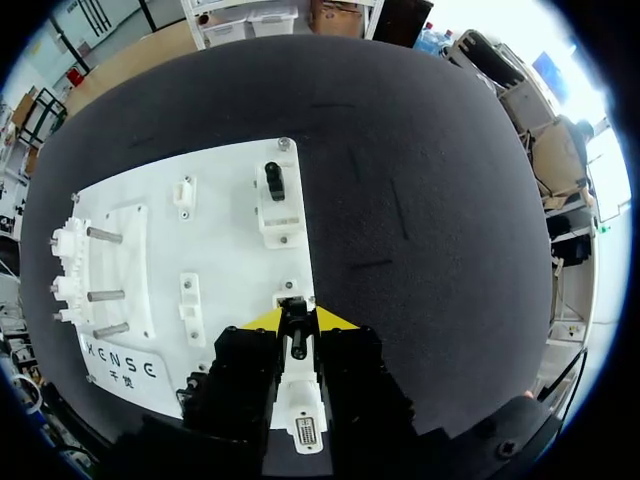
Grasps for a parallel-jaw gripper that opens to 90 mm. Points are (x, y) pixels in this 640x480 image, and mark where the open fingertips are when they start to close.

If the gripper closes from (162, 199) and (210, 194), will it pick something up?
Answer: Yes

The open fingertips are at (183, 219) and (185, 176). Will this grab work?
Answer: Yes

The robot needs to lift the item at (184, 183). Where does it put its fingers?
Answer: [[167, 200], [205, 193]]

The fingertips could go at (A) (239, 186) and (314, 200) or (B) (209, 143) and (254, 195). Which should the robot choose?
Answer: A

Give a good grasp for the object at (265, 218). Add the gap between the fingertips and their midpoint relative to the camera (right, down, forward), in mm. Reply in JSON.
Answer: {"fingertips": [[249, 163], [311, 221]], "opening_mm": 59, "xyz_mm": [-19, -28, 134]}

